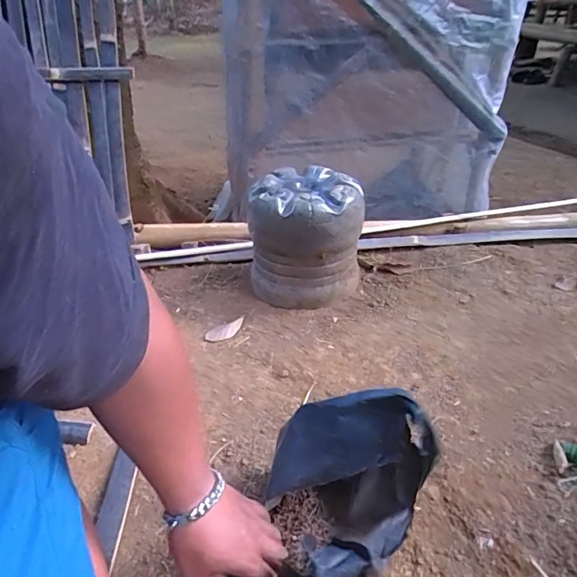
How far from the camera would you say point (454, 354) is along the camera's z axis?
0.860 m

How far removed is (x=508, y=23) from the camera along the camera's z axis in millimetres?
1181

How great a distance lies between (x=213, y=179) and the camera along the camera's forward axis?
6.748 feet

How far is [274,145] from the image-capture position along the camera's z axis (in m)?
1.330

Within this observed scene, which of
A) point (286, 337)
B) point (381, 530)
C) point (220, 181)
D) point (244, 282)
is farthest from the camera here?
point (220, 181)

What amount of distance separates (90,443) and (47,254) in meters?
0.603

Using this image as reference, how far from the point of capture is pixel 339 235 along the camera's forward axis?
87.5 cm

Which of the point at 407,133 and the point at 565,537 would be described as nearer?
the point at 565,537

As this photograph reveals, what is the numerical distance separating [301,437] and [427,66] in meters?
1.128

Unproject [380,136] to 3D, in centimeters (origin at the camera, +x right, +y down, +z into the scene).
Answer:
(28.3, -47.0, 139.6)

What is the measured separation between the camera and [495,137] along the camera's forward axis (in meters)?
1.342

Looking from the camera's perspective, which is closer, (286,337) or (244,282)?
(286,337)

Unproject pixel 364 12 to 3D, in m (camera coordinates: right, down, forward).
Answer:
(0.187, -0.683, 1.113)

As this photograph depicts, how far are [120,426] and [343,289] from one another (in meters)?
0.653

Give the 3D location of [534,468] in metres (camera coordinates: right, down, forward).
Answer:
(0.336, 0.245, 0.620)

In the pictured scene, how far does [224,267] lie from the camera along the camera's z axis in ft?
3.750

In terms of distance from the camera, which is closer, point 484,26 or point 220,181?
point 484,26

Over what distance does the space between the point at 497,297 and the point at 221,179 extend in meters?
1.349

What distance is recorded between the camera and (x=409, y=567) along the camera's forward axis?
530 mm

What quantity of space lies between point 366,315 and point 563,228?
2.454 feet

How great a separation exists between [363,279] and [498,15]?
799mm

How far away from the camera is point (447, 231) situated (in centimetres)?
128.1

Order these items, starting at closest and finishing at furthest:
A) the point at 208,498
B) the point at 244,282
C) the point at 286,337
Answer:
the point at 208,498, the point at 286,337, the point at 244,282
